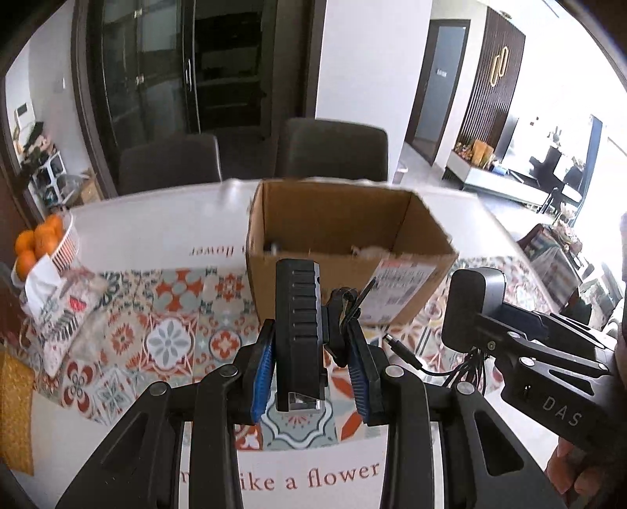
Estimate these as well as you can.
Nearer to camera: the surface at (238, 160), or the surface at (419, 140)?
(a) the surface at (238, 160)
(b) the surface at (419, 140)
(a)

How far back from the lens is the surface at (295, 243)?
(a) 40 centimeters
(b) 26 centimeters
(a)

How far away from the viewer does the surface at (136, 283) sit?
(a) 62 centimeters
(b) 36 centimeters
(b)

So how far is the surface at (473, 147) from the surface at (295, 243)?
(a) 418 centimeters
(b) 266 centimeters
(b)

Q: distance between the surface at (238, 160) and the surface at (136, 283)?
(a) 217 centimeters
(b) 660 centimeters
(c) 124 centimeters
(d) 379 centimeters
(a)

